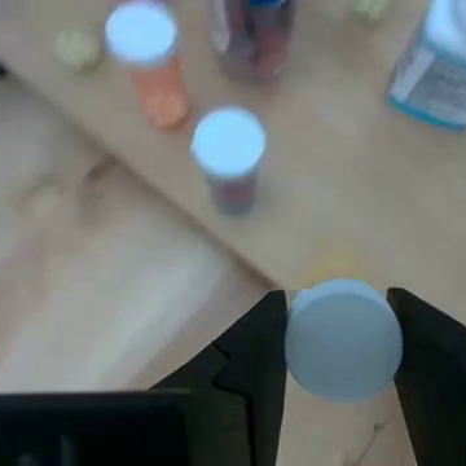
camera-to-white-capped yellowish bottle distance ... 3.5 inches.
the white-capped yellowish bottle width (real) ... 1.0 inches.
